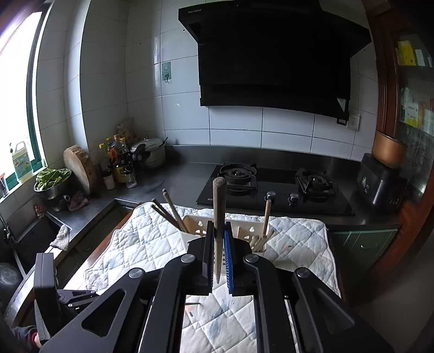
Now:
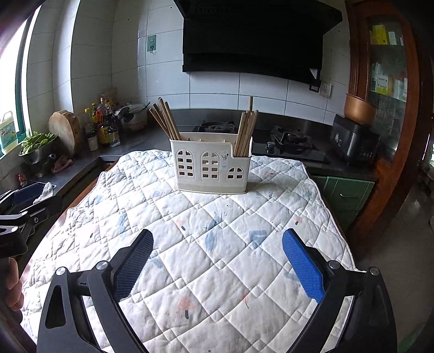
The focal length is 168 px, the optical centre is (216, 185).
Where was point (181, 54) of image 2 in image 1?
[198, 85]
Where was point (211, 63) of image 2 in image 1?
[231, 96]
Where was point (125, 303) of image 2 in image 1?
out of view
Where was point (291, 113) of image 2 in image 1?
[318, 150]
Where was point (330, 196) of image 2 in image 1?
[350, 249]
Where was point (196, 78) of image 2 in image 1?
[216, 111]
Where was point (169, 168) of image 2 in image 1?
[182, 235]
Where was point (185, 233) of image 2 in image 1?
[192, 319]
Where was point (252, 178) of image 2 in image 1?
[268, 254]
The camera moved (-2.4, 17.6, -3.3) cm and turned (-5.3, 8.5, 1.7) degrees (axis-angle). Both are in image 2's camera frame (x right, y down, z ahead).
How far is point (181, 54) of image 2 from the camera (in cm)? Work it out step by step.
Same point in image 1: (198, 85)
Lens distortion: too large to triangulate
Depth ≈ 85.2 cm
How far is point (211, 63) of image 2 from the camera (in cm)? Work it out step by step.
Same point in image 1: (231, 96)
Lens distortion: too large to triangulate
Depth ≈ 83.3 cm
